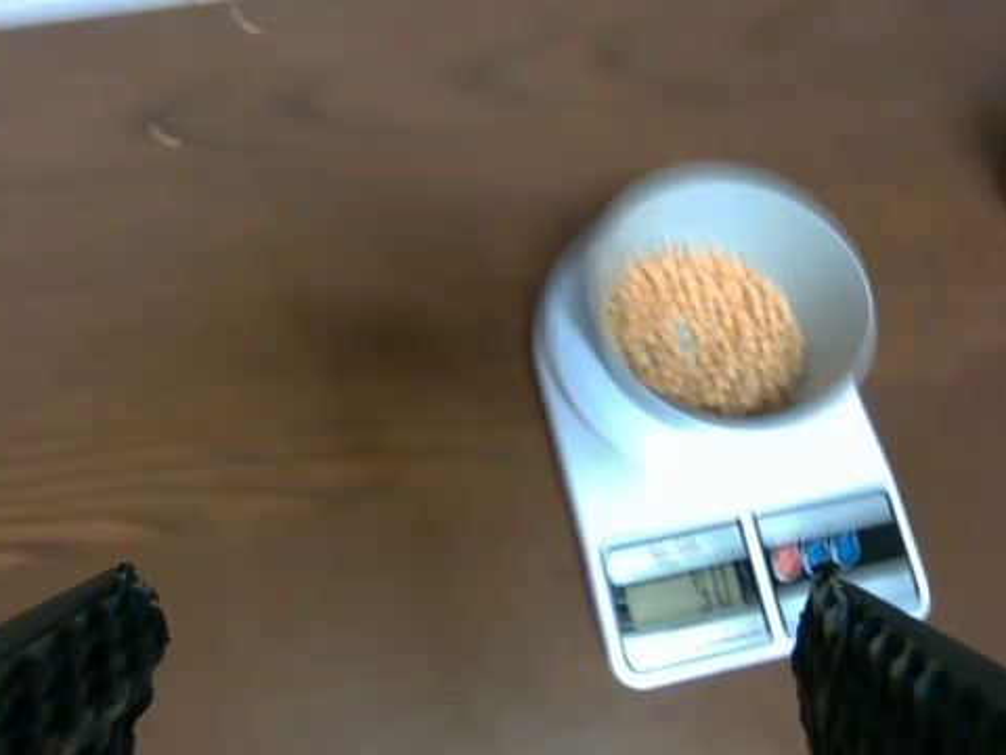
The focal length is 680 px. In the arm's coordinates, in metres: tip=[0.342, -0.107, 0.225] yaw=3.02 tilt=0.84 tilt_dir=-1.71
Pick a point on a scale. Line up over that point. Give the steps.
Scale: pixel (722, 504)
Spot straight below the gripper: (466, 644)
Error right in the image ≈ 0.117 m
Error up in the image ≈ 0.061 m
Image right, in the arm's axes = (cos(yaw), sin(yaw)) = (cos(3.02), sin(3.02)) = (-0.993, 0.121)
Image up, in the arm's axes = (-sin(yaw), cos(yaw)) = (-0.121, -0.993)
Move = error right · image right + error up · image up = 0.117 · (-0.993, 0.121) + 0.061 · (-0.121, -0.993) = (-0.124, -0.046) m
Target = tip + move = (0.342, -0.107) + (-0.124, -0.046) = (0.218, -0.153) m
Distance to move = √((-0.124)² + (-0.046)²) = 0.132 m
Lined up to begin with (within 0.02 m)? 0.132 ≥ 0.02, so no
